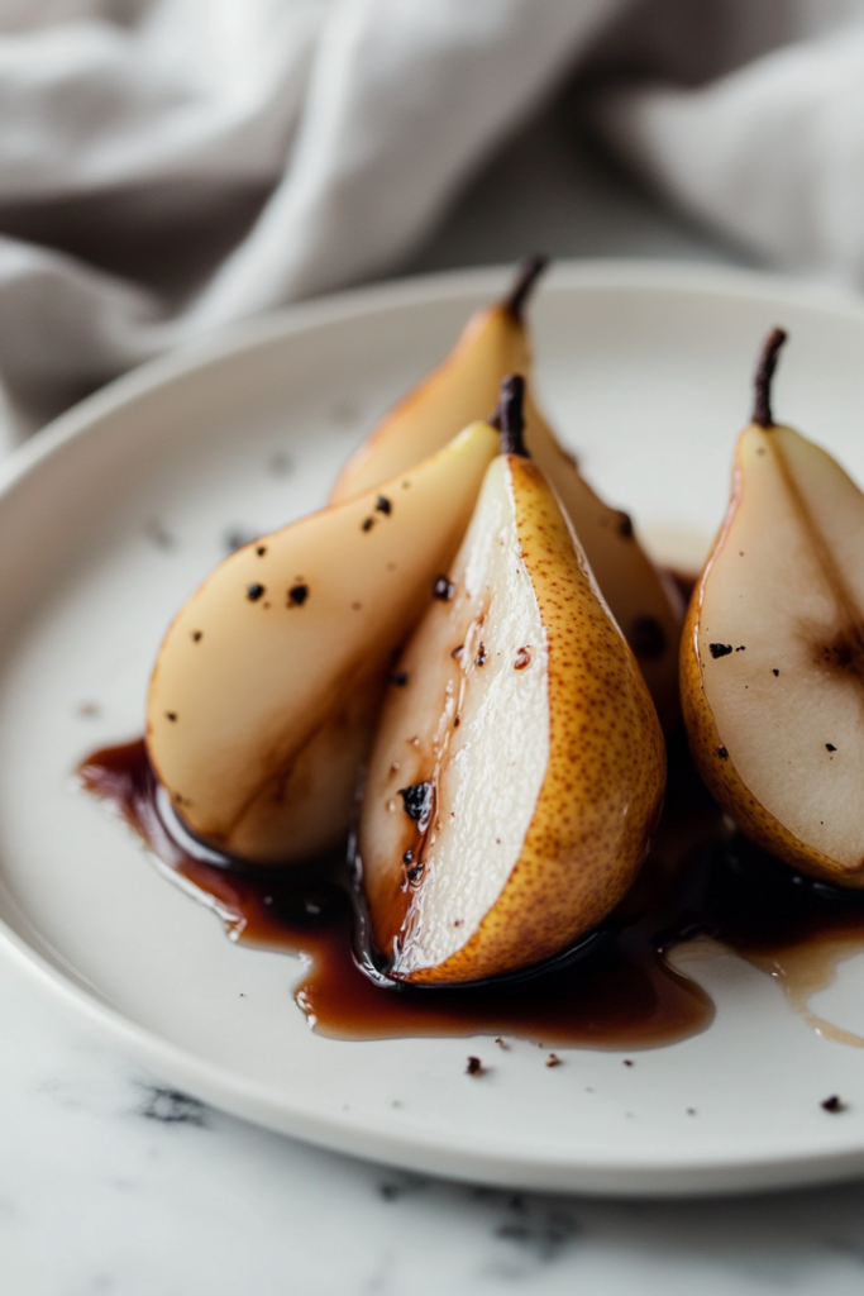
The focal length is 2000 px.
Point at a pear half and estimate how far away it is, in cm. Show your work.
Location: (509, 752)
Edge pixels: (473, 980), (515, 389)
Size in the image = sqrt((515 - 473)^2 + (980 - 389)^2) = 592 px
Physical size ≈ 9.5 cm
Depth = focal length * physical size / size in the image = 2000 * 9.5 / 592 = 32.1 cm
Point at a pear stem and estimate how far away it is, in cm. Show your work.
Location: (767, 377)
Edge pixels: (759, 427), (774, 328)
Size in the image = sqrt((774 - 759)^2 + (427 - 328)^2) = 100 px
Physical size ≈ 1.8 cm
Depth = focal length * physical size / size in the image = 2000 * 1.8 / 100 = 36.0 cm
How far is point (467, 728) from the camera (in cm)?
32.9
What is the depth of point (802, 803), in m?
0.329
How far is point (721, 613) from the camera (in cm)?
33.6
